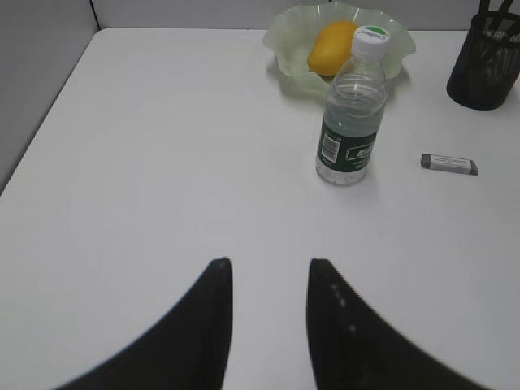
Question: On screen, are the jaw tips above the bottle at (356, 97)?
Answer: no

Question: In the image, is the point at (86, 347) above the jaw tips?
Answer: no

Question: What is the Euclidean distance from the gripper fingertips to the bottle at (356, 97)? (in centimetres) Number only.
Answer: 29.0

